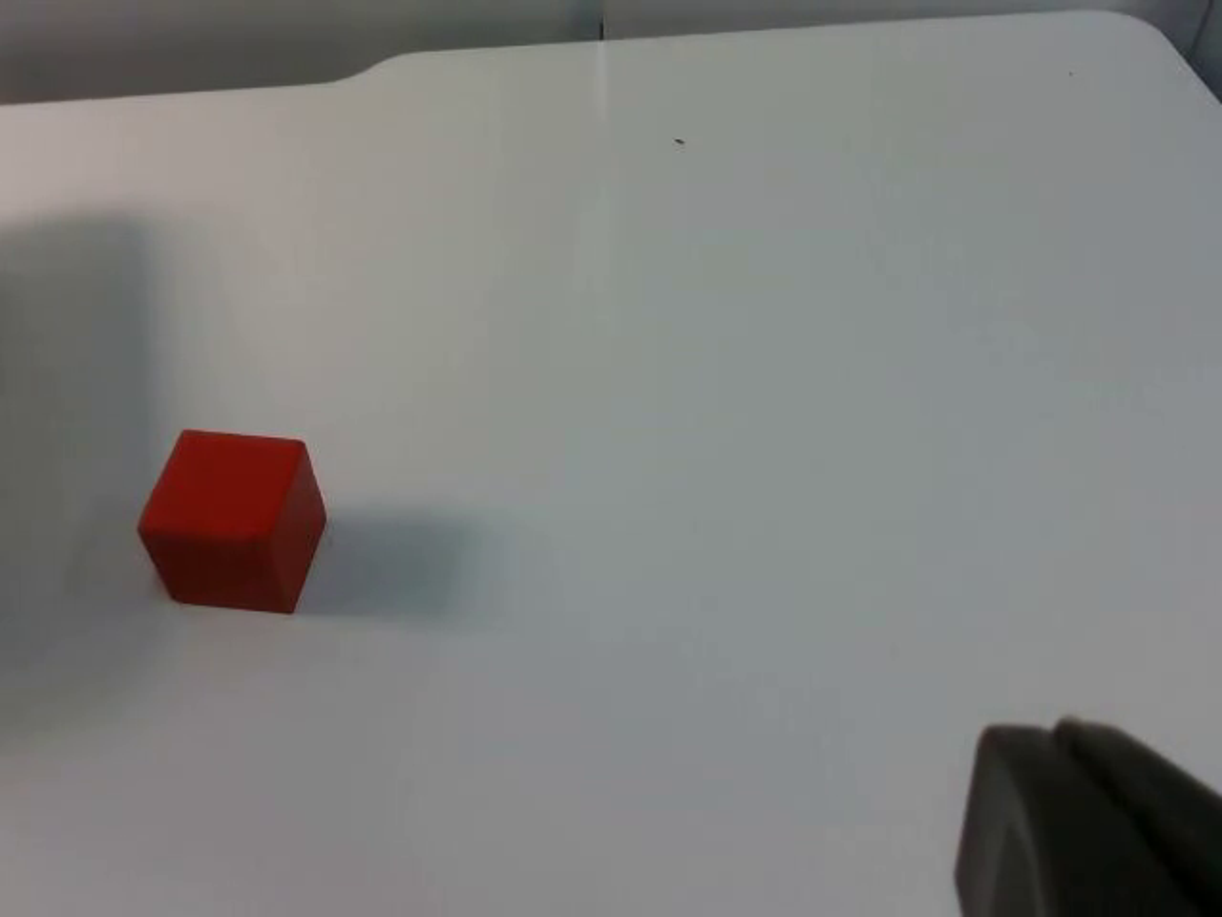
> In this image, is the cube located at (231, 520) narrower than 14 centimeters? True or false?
True
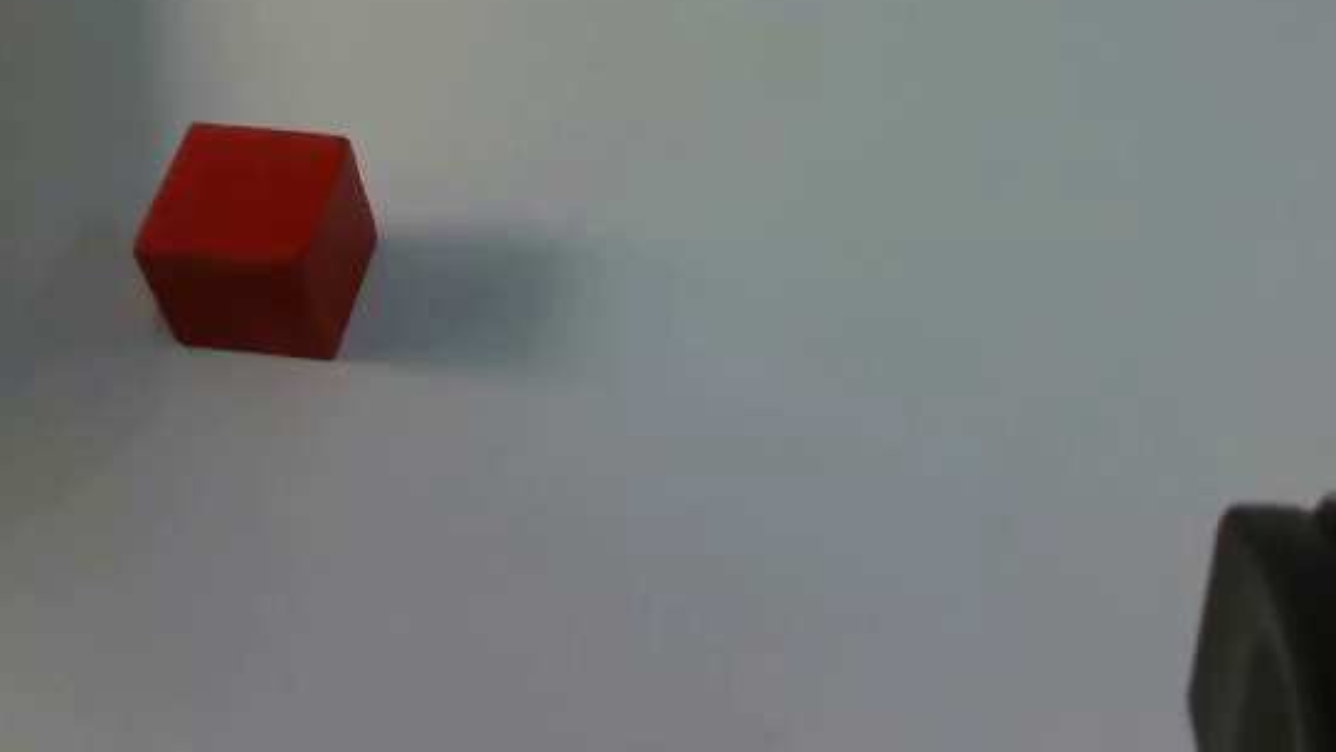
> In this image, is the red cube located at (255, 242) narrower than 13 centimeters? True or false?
True
